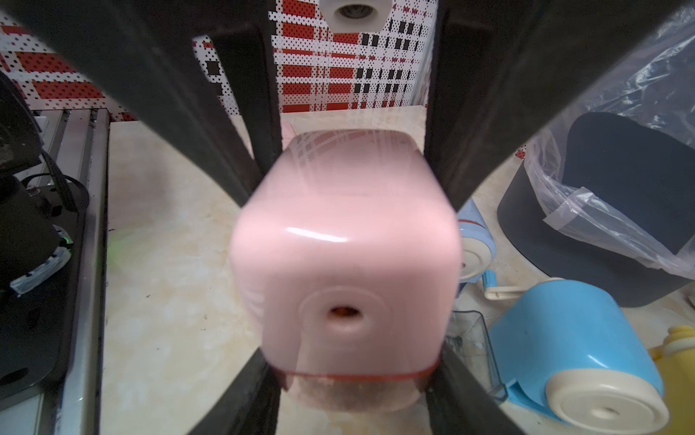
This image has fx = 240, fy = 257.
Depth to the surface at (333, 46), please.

Somewhere near 54.9 cm.

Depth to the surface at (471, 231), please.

Somewhere near 18.2 cm.

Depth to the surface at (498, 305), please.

Somewhere near 24.7 cm.

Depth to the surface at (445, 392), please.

Somewhere near 7.4 cm.

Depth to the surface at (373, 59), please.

Somewhere near 62.7 cm.

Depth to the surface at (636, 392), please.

Somewhere near 12.4 cm.

